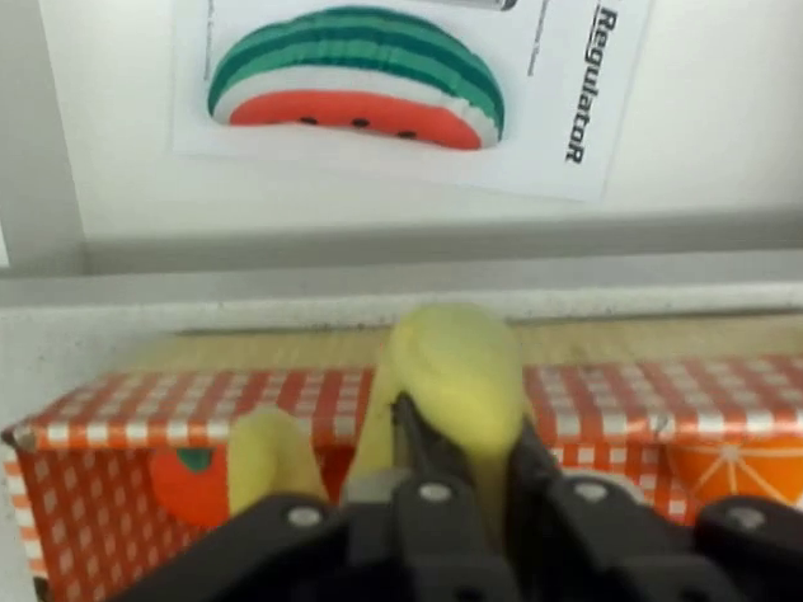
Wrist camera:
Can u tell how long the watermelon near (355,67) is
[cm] 12.3 centimeters
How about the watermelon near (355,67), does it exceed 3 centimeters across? yes
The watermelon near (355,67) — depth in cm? 39.4 centimeters
